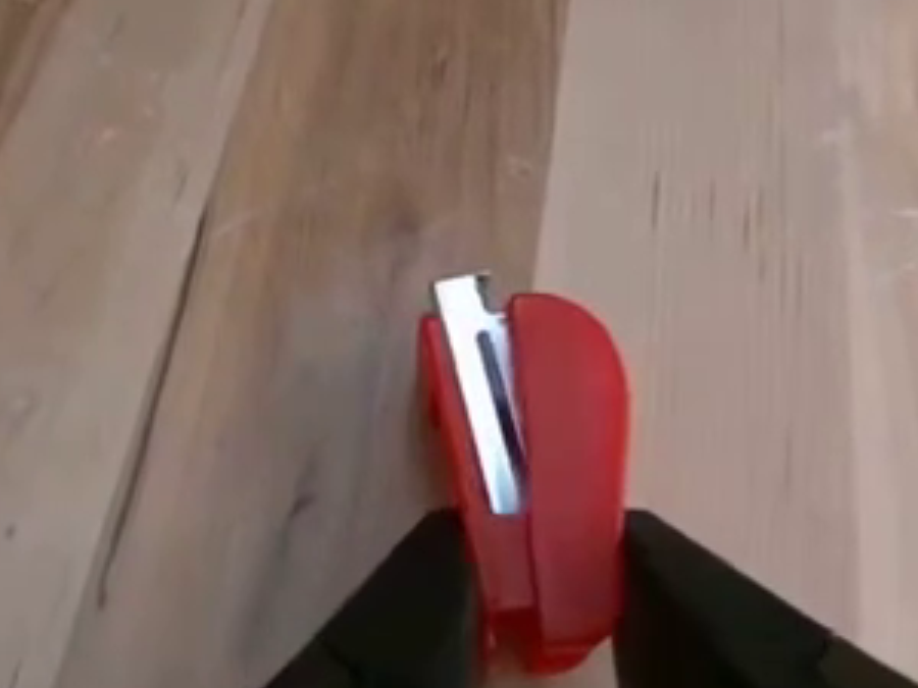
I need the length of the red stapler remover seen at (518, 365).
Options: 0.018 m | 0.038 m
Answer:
0.038 m
